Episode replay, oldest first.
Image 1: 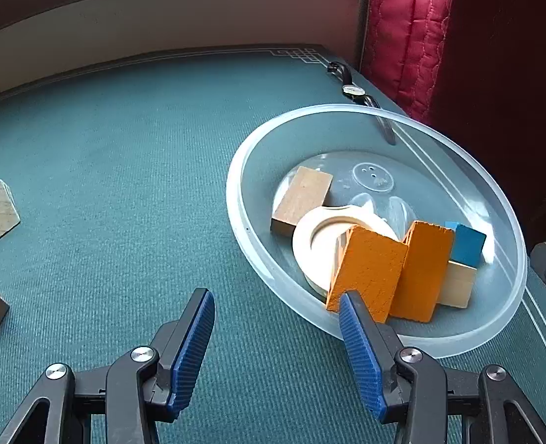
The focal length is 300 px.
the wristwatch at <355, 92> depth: 35.4 cm.
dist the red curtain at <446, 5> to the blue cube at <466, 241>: 27.0 cm.
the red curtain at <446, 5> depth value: 23.8 cm.
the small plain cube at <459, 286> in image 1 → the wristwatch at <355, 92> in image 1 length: 27.9 cm.
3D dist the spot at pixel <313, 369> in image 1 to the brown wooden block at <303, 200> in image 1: 11.0 cm.
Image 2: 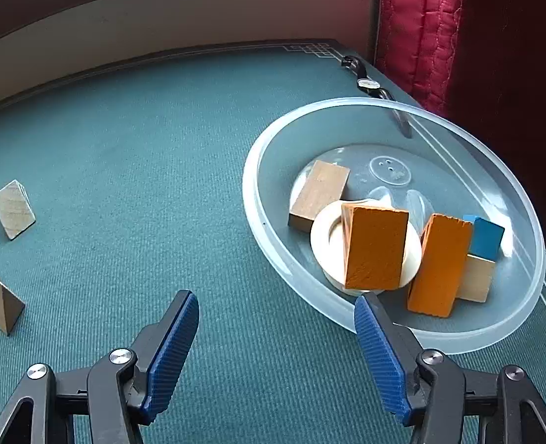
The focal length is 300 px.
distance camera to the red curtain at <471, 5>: 22.0 cm.
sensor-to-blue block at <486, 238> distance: 18.6 cm.
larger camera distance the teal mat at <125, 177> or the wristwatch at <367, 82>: The wristwatch.
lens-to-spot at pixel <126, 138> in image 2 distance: 26.7 cm.
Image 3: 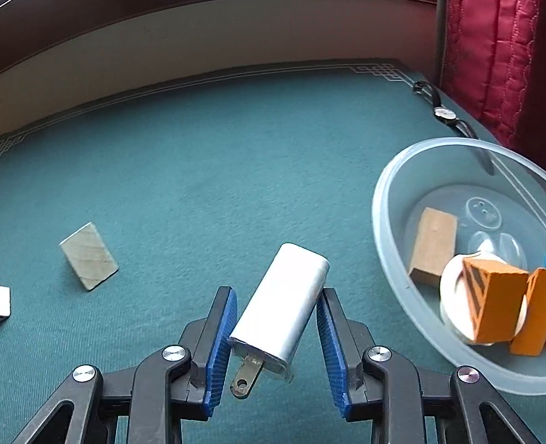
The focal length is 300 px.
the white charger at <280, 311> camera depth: 9.7 cm.
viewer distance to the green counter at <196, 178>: 26.7 cm.
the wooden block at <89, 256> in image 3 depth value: 19.4 cm.
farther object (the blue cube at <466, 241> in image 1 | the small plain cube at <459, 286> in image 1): The blue cube.
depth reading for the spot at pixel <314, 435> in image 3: 13.0 cm.
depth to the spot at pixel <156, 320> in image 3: 17.9 cm.
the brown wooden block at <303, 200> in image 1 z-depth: 20.7 cm.
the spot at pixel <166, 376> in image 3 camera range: 6.9 cm.
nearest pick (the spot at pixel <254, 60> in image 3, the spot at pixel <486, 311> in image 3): The spot at pixel <486, 311> in image 3.
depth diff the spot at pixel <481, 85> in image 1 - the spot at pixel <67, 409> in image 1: 24.9 cm.
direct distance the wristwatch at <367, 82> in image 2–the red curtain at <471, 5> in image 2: 17.6 cm.
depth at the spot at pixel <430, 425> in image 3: 12.6 cm.
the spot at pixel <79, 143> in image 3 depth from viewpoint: 32.9 cm.
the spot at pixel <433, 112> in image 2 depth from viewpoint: 34.0 cm.
